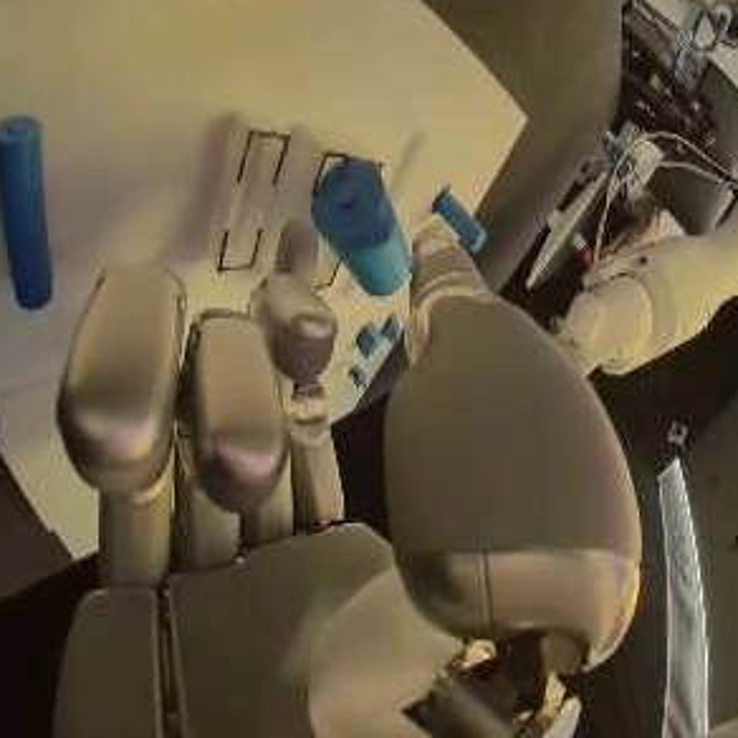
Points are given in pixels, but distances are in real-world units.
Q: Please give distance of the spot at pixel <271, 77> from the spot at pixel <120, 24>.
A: 5.8 cm
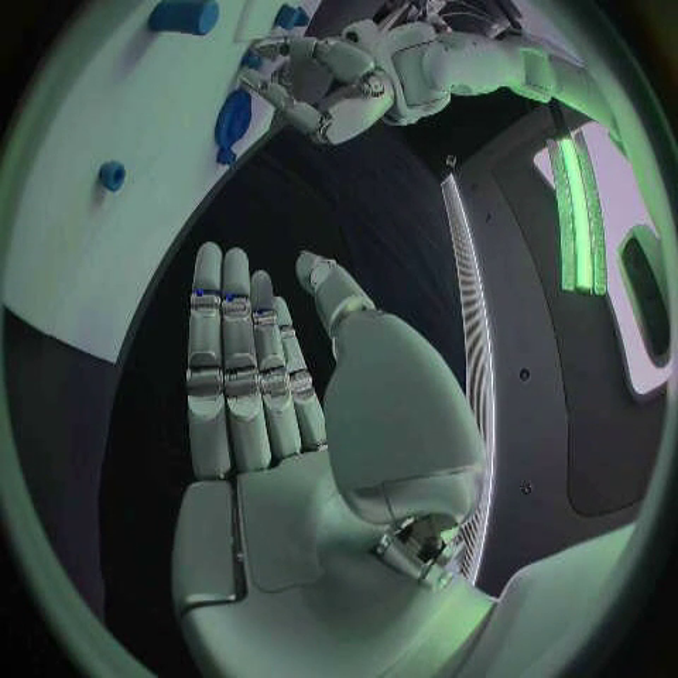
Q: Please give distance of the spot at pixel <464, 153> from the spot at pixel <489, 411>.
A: 284.8 cm
